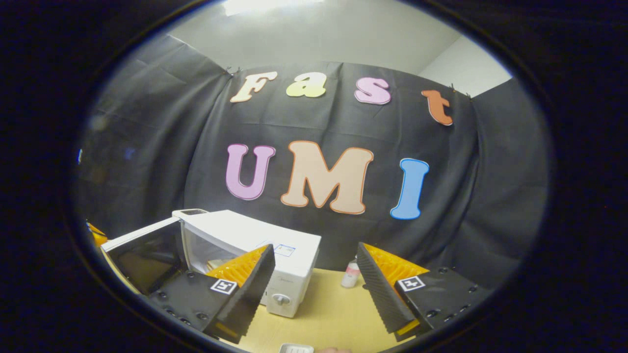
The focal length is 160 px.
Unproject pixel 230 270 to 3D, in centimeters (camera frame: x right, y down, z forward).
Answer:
(-6.3, 7.6, 8.5)

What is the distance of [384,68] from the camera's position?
66.0 cm

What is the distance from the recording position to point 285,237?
461 mm

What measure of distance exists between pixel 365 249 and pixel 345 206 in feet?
1.683

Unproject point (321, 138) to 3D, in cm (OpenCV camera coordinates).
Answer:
(2.8, -20.5, 67.4)

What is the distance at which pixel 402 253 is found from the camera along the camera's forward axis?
0.598m

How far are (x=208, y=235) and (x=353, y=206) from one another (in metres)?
0.541

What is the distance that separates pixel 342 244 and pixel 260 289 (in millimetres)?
613

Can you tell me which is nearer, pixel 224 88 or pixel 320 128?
pixel 320 128

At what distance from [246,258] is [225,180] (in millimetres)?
725

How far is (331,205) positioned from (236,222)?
384mm

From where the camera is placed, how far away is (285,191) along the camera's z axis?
2.207 feet

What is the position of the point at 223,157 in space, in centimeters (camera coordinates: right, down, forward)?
(-48.8, -13.7, 73.1)

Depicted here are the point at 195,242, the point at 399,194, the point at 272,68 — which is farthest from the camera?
the point at 272,68

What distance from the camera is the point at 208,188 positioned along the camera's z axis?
0.725 metres

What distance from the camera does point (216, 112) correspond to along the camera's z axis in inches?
31.23

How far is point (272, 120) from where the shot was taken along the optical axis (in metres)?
0.713

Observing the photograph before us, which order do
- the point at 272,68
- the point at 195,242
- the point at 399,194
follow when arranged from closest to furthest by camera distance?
the point at 195,242, the point at 399,194, the point at 272,68

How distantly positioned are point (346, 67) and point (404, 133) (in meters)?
0.569

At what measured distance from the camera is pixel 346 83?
2.276 feet

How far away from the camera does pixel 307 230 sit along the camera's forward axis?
65.3 centimetres

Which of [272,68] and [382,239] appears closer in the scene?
[382,239]

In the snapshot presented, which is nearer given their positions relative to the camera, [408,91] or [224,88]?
[408,91]
